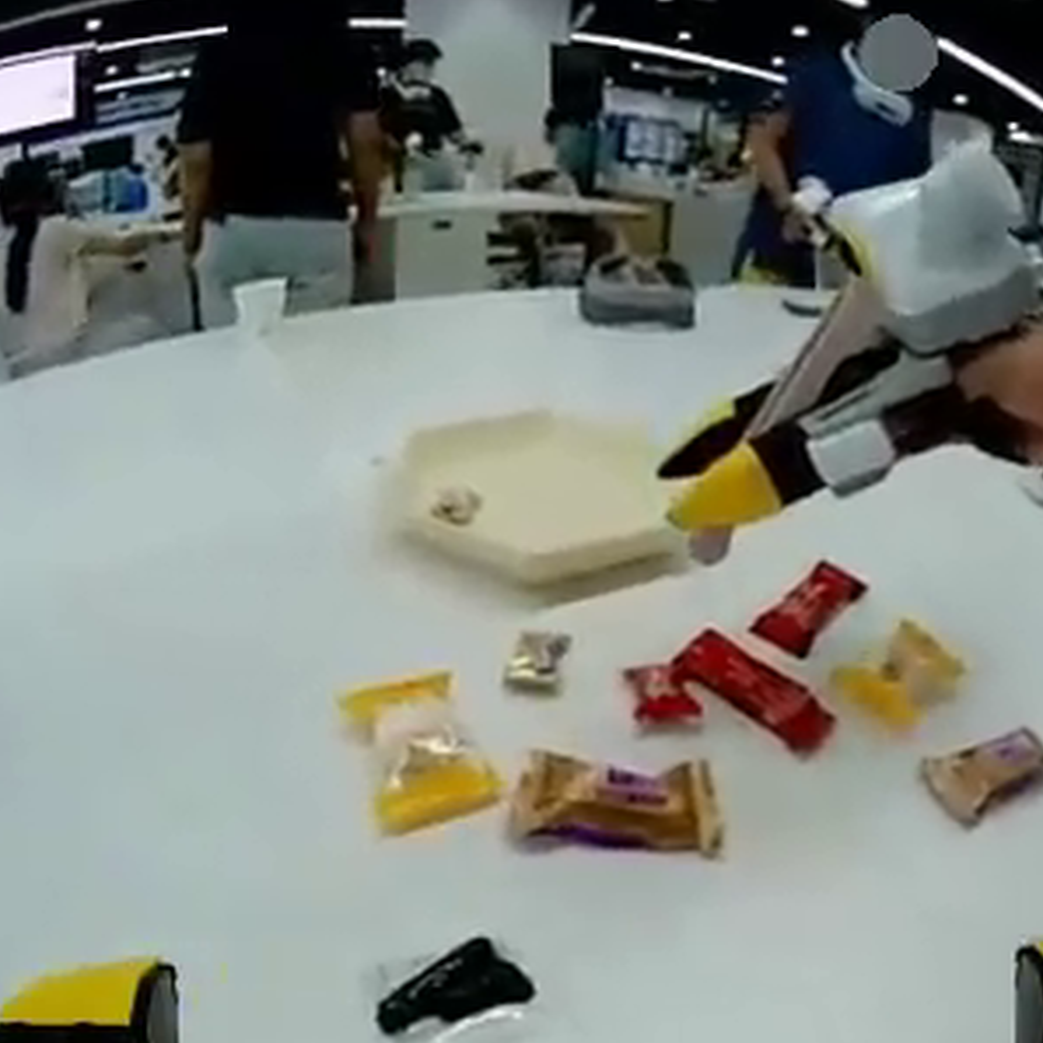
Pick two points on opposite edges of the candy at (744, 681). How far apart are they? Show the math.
Actual span ~ 8.3 cm
Edge pixels: (690, 645), (827, 737)
Span in pixels = sqrt((827 - 690)**2 + (737 - 645)**2) = 165 px
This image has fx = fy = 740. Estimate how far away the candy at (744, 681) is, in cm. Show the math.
Distance = focal length * actual span / span in pixels = 740 * 8.3 / 165 = 37.2 cm
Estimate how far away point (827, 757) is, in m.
0.33
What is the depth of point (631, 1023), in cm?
22.5
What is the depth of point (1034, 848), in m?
0.29
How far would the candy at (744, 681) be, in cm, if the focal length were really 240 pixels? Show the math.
Distance = focal length * actual span / span in pixels = 240 * 8.3 / 165 = 12.1 cm
